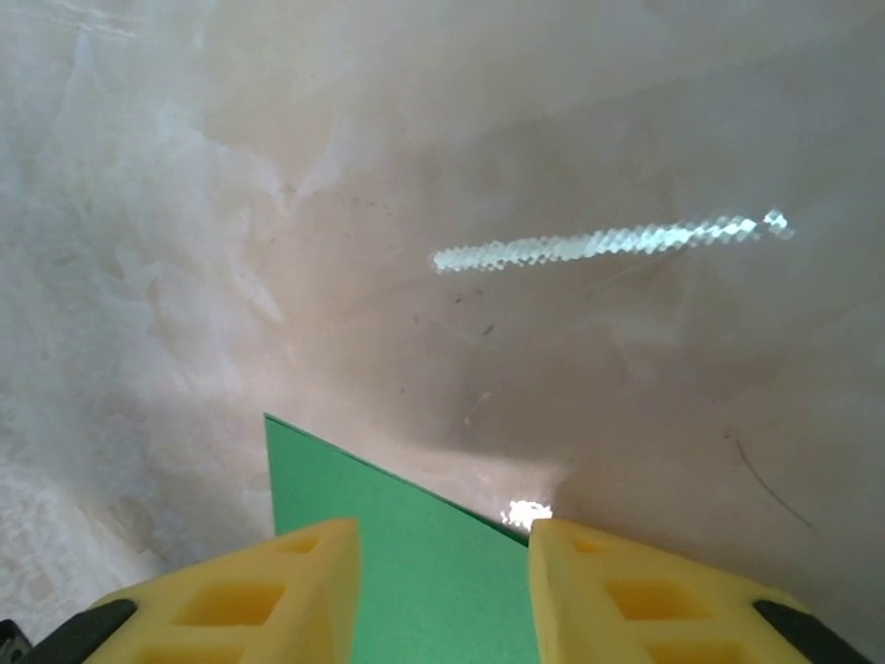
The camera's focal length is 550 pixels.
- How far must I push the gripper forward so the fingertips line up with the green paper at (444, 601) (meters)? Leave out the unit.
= 0.008
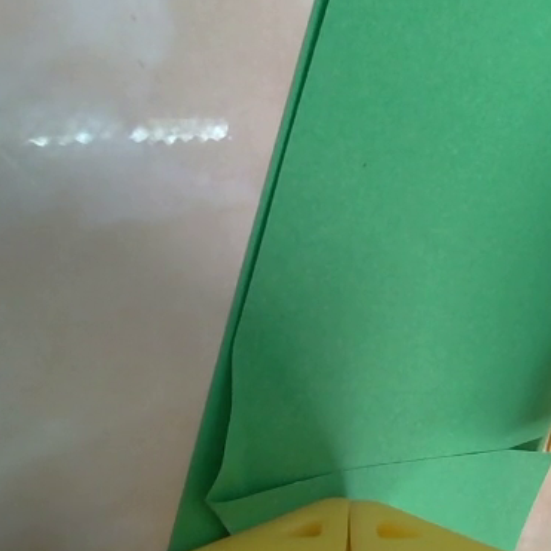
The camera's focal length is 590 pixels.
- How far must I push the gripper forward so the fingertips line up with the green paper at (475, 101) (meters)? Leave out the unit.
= 0.025
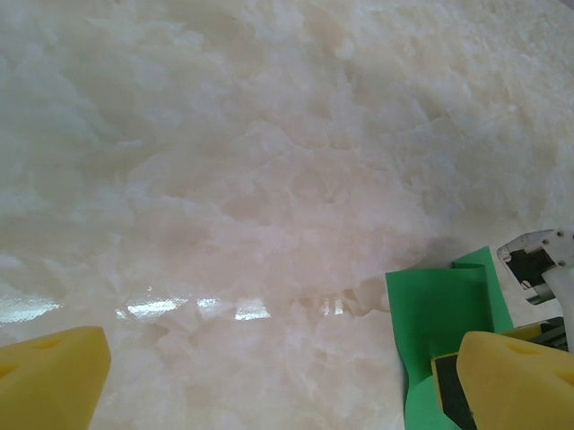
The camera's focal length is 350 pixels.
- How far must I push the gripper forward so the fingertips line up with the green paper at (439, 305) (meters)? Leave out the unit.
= 0.162
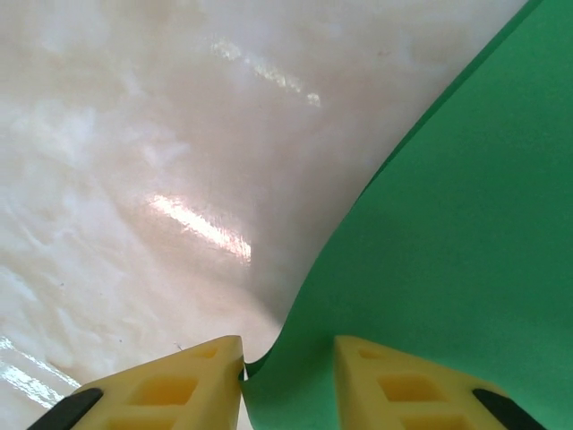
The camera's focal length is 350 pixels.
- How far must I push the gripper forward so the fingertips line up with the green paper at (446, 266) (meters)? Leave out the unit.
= 0.007
